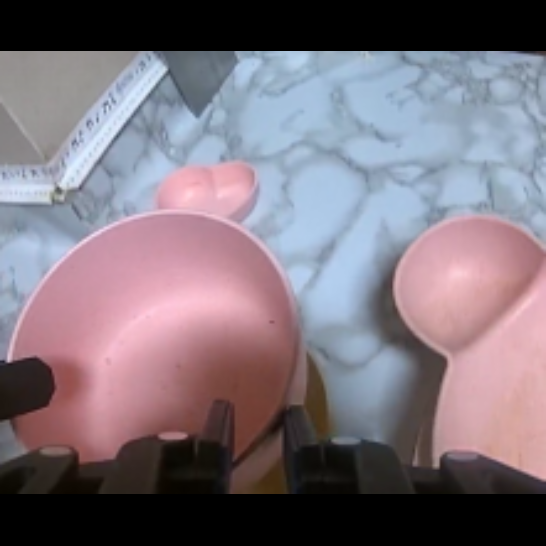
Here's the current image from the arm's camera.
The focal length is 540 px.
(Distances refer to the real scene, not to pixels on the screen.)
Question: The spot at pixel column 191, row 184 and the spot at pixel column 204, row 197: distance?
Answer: 0.015m

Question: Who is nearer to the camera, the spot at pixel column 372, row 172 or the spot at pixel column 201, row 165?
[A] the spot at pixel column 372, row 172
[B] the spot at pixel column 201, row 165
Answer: [A]

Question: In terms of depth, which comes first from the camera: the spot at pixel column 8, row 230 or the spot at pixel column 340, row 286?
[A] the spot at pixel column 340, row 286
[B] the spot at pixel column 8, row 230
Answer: [A]

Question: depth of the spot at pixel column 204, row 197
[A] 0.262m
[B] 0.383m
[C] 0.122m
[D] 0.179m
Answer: [B]

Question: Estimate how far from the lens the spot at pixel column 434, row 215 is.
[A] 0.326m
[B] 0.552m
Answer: [A]

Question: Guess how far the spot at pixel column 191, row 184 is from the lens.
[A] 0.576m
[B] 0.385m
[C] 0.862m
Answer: [B]

